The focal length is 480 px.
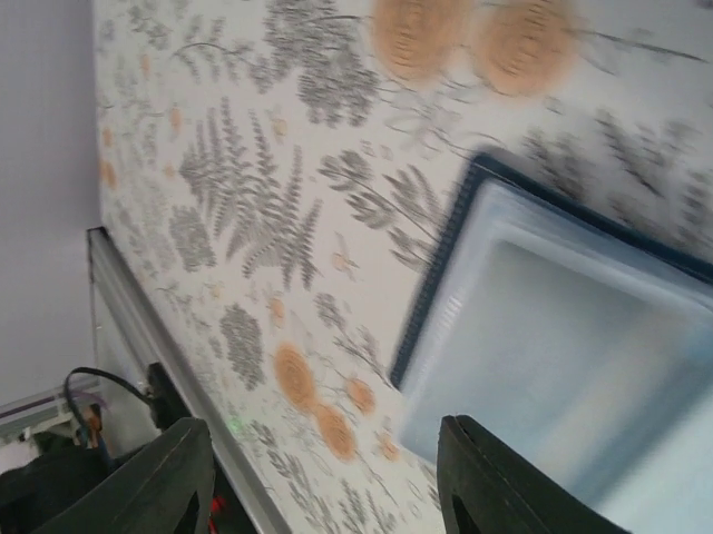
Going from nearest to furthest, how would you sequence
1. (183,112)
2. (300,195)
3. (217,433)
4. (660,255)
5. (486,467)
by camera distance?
(486,467), (660,255), (300,195), (183,112), (217,433)

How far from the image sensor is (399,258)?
0.633ft

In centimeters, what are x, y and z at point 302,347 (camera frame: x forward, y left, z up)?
(26.2, 3.0, -4.4)

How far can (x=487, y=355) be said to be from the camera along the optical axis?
14.1cm

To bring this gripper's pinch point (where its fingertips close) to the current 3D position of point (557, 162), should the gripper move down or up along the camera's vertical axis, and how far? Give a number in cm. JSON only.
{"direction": "up", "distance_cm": 6.4}

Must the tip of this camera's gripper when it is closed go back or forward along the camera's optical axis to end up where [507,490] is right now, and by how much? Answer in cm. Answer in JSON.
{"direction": "back", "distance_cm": 3.1}

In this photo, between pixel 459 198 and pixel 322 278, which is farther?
pixel 322 278

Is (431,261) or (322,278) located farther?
(322,278)

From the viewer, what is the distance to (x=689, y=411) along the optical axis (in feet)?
0.399

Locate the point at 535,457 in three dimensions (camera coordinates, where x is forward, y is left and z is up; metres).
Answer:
(0.147, -0.054, -0.058)

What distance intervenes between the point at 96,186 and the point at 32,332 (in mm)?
229

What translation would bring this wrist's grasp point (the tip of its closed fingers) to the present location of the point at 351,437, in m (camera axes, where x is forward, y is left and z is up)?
(0.151, -0.002, -0.053)

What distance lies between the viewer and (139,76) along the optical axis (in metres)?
0.349

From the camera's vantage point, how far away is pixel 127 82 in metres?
0.370

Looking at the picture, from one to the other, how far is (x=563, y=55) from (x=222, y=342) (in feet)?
0.928

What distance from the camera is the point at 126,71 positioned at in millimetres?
368

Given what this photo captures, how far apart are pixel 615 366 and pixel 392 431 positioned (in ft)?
0.383

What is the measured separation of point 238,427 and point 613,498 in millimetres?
274

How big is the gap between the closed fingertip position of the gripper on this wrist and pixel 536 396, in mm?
72

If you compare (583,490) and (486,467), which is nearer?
(486,467)

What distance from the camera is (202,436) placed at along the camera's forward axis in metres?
0.085

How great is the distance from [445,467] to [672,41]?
0.108 meters

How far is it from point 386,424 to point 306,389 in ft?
0.202

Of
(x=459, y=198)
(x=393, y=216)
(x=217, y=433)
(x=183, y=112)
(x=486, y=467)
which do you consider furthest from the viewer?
(x=217, y=433)

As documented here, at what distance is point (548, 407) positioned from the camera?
139 millimetres

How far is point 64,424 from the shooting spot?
0.655 metres

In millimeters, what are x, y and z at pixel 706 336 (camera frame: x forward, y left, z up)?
(116, -81, -16)
